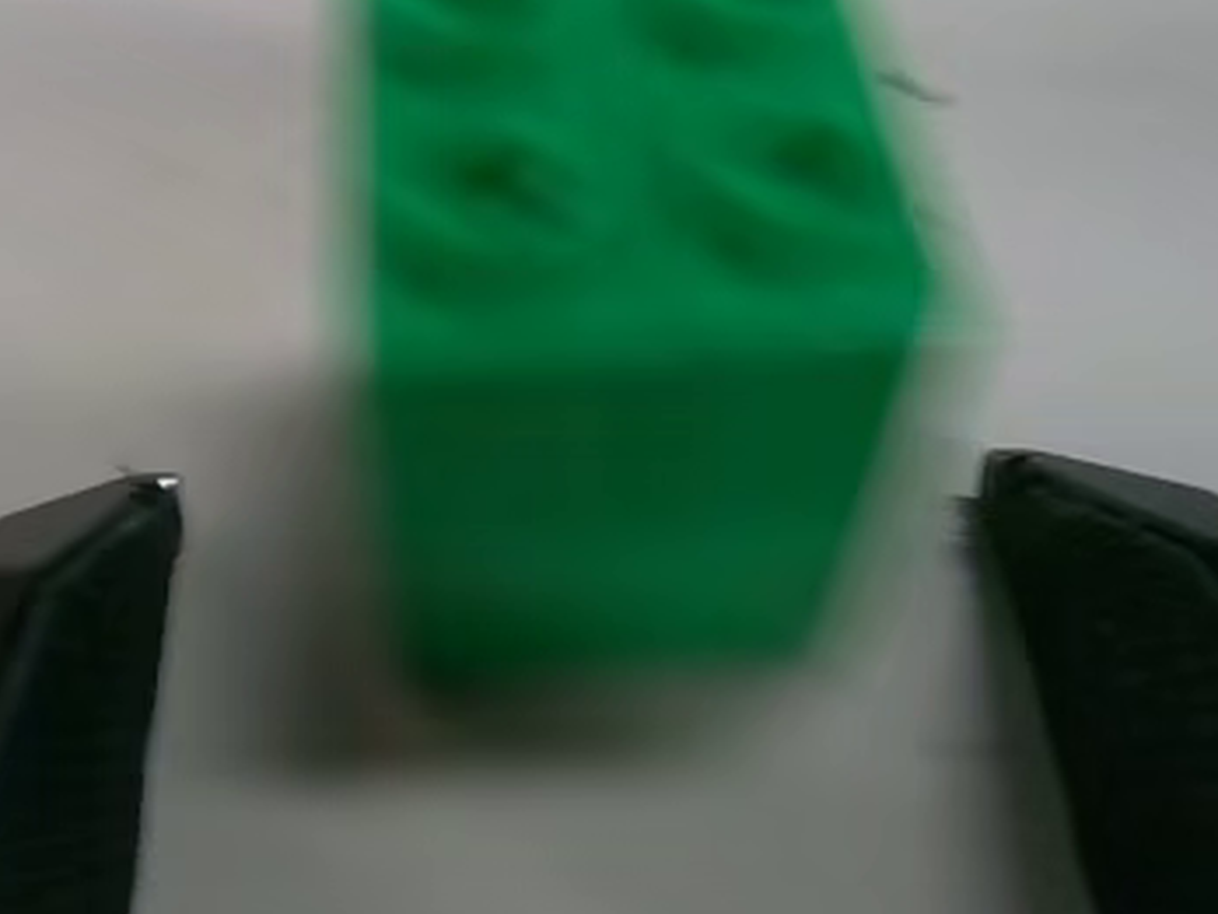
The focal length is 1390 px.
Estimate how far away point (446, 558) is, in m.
0.081
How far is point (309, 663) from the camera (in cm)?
9.8
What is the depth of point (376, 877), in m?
0.090
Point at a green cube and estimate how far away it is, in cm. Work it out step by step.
Location: (649, 271)
Edge pixels: (370, 313), (928, 278)
Size in pixels = sqrt((928 - 370)^2 + (313 - 278)^2) = 559 px
Actual size ≈ 2.9 cm
Depth = focal length * actual size / size in pixels = 1390 * 2.9 / 559 = 7.2 cm
